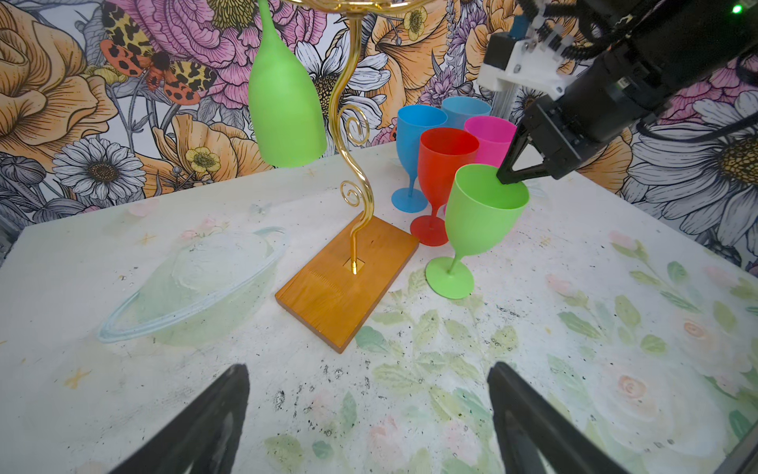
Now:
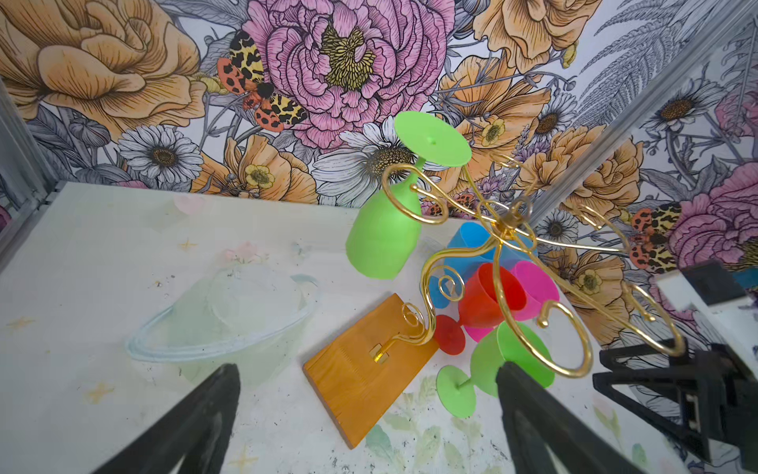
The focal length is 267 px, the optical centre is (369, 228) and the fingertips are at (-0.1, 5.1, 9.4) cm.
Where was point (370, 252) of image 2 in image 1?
[268, 127]
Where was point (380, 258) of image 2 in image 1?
[285, 134]
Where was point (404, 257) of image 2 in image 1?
[311, 126]
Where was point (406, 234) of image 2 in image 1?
[294, 91]
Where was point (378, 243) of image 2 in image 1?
[270, 111]
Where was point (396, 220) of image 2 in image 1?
[276, 76]
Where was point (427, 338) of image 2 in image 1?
[372, 206]
